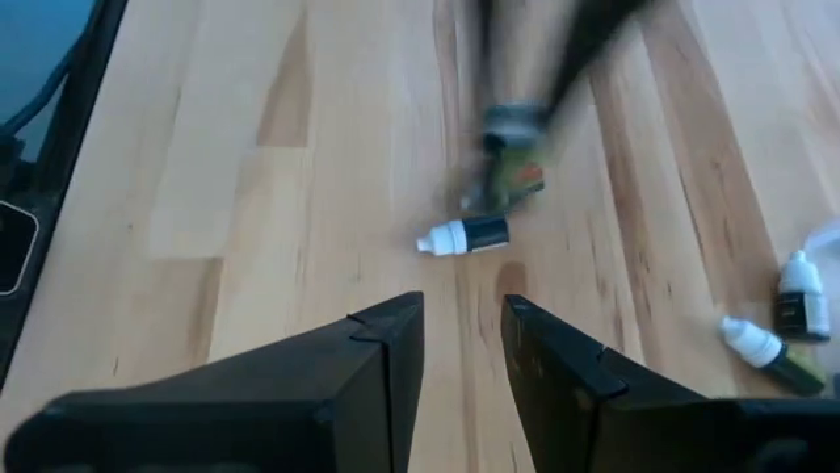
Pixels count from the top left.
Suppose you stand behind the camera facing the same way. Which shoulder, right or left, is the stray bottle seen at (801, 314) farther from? Left.
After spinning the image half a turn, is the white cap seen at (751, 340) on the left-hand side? Yes.
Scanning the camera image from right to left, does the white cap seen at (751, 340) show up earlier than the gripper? Yes.
